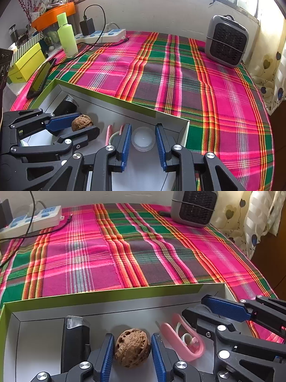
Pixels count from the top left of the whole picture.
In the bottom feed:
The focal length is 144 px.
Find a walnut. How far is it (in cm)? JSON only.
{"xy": [132, 347], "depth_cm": 9.9}
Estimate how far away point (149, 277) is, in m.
0.18
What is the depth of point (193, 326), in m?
0.13
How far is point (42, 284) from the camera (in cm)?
15.5
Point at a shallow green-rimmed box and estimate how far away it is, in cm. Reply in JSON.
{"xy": [95, 297], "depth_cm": 12.0}
